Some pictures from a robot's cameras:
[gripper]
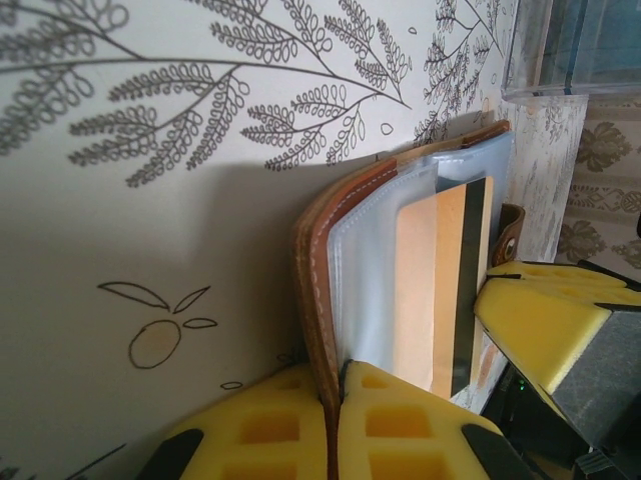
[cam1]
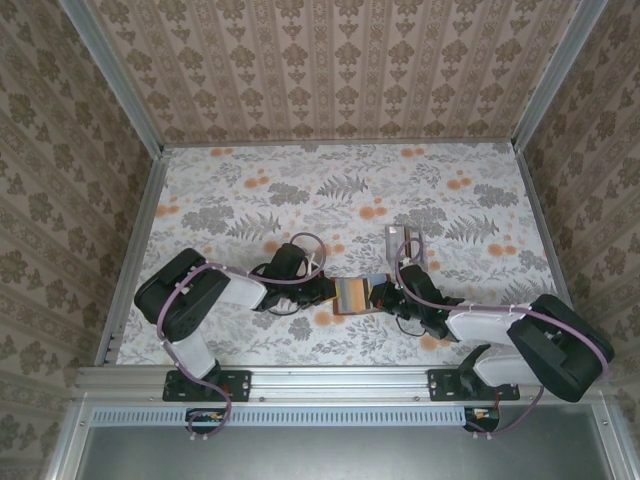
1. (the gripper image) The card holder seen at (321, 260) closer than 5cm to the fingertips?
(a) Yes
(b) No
a
